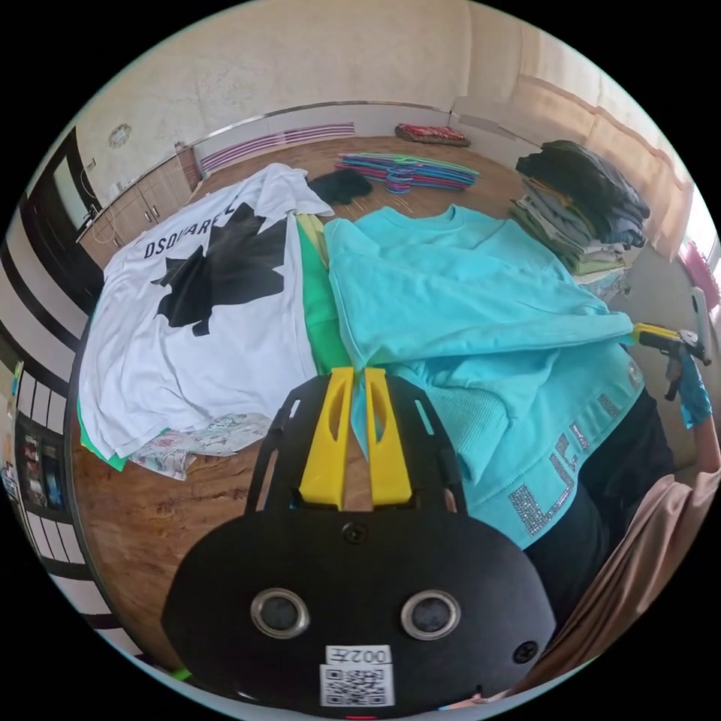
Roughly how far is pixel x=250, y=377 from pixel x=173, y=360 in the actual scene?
12.4 centimetres
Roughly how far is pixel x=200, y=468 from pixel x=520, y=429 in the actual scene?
111.2 centimetres
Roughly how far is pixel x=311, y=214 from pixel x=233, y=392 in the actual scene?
39.4 centimetres
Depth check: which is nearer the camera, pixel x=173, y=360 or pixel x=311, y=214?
pixel x=173, y=360
